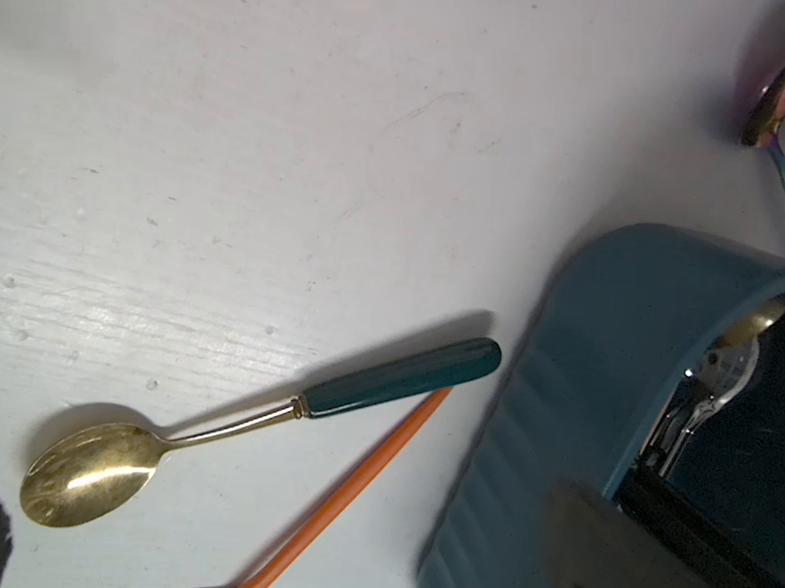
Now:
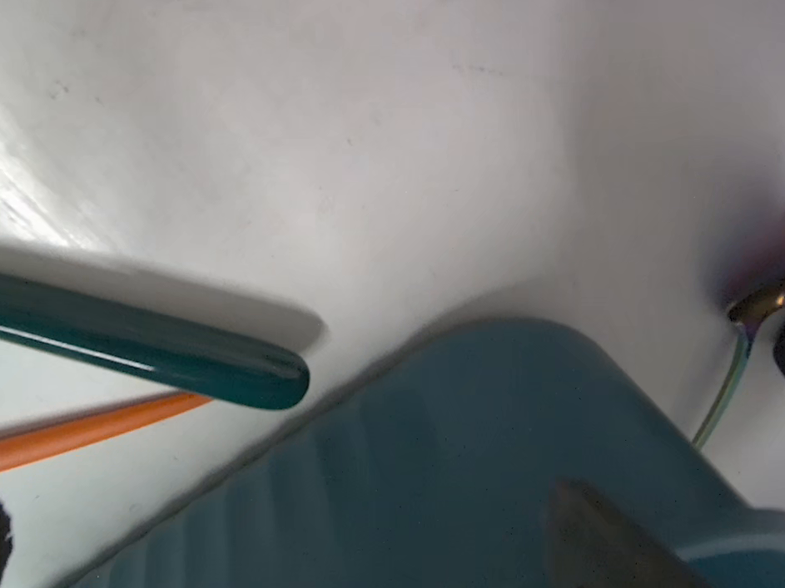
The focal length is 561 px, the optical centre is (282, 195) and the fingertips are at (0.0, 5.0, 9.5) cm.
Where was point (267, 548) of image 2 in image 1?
[530, 450]
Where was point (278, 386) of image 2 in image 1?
[486, 359]
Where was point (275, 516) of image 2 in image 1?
[525, 434]
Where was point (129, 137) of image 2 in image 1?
[349, 284]
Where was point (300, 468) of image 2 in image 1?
[524, 398]
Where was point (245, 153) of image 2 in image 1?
[402, 257]
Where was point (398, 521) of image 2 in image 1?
[590, 392]
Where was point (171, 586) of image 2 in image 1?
[492, 508]
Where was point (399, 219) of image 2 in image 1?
[496, 235]
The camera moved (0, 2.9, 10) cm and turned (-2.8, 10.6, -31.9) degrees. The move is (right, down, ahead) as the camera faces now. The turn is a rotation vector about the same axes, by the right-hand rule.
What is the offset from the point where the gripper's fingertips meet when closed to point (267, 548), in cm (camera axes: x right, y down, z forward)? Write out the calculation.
Match in image 1: (530, 450)
Lens distortion: small
Corrected for the turn = (530, 450) rotated by (2.8, -10.6, 31.9) degrees = (264, 469)
Disparity in y = 469 - 548 = -79 px
Pixels from centre = 469 - 195 = 274 px
Depth = (focal length · move down - pixels from centre · move ahead) / disparity = (561 · 2.9 - 274 · 10) / (-79) = (1626.9 - 2740) / (-79) = -1113.1 / (-79) = 14.1 cm
Right of the camera ≈ -0.4 cm
Down from the camera ≈ 8.3 cm
Offset = (right, down, depth) - fingertips = (-0.4, 8.3, 14.1) - (0.0, 5.0, 9.5) = (-0.4, 3.3, 4.6) cm
Between the fingers? no
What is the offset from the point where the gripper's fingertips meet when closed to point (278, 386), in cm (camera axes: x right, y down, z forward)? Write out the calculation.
Match in image 1: (486, 359)
Lens distortion: small, but non-square pixels can throw off triangulation
Depth ≈ 13.6 cm
Right of the camera ≈ -0.1 cm
Down from the camera ≈ 4.3 cm
Offset = (right, down, depth) - fingertips = (-0.1, 4.3, 13.6) - (0.0, 5.0, 9.5) = (-0.1, -0.7, 4.1) cm
Between the fingers? no
